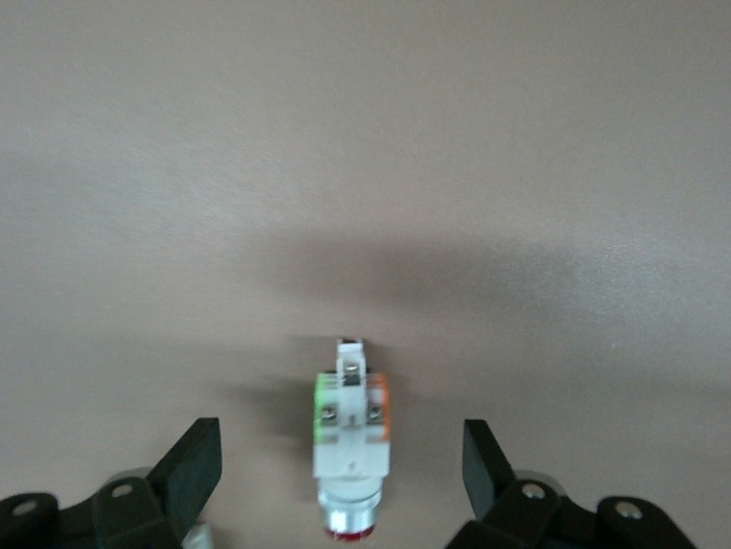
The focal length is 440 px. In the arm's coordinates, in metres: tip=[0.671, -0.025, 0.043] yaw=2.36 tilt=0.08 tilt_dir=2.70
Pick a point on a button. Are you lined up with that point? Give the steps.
Button: at (351, 440)
Where the gripper would land: (340, 430)
Error right in the image ~ 0.004 m
Error up in the image ~ -0.004 m
Image right, in the arm's axes = (cos(yaw), sin(yaw)) = (cos(2.36), sin(2.36)) = (-0.710, 0.704)
Image up, in the arm's axes = (-sin(yaw), cos(yaw)) = (-0.704, -0.710)
Move = error right * image right + error up * image up = 0.004 * (-0.710, 0.704) + (-0.004) * (-0.704, -0.710) = (0.000, 0.006) m
Target = tip + move = (0.671, -0.025) + (0.000, 0.006) = (0.671, -0.019) m
Distance to move = sqrt(0.000**2 + 0.006**2) = 0.006 m
Lined up (within 0.02 m)? 0.006 < 0.02, so yes
